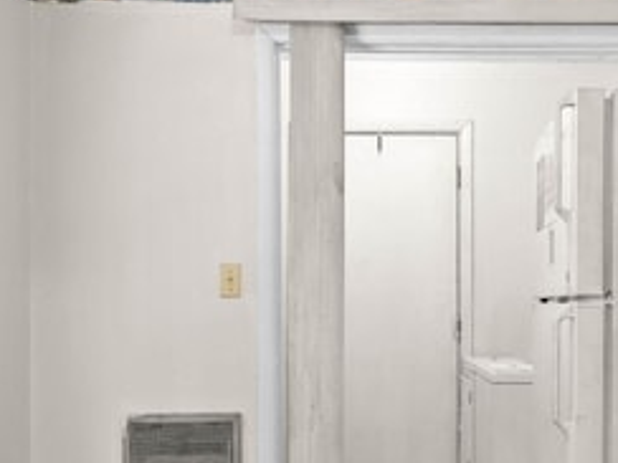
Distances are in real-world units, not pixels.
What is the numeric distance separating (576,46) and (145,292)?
1680mm

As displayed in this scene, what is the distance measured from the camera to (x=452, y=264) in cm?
481

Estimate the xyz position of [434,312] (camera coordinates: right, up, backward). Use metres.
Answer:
(0.63, -0.41, -4.79)

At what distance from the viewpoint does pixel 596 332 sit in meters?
2.11

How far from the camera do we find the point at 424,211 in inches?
191

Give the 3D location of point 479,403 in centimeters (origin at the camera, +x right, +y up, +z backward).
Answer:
(68, -68, -375)

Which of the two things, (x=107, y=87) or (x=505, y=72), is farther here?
(x=505, y=72)

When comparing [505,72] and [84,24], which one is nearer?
[84,24]

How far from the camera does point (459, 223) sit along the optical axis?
481 cm

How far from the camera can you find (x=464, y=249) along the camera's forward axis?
479 centimetres

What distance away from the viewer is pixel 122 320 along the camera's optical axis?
130 inches

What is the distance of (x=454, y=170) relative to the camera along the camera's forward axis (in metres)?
4.84

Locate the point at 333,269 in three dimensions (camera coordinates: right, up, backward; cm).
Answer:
(8, -13, -325)

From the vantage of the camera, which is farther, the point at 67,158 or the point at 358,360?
the point at 358,360

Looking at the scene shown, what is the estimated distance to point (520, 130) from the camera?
475cm

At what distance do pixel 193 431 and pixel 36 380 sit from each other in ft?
1.77

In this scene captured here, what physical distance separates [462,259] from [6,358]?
2.41 metres

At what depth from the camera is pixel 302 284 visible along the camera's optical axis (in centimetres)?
325

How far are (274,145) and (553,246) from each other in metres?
1.18

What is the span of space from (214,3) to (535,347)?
157 cm

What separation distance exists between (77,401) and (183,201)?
0.75 m

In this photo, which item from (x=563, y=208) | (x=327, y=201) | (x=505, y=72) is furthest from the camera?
(x=505, y=72)

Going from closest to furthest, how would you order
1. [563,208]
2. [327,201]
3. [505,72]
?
1. [563,208]
2. [327,201]
3. [505,72]
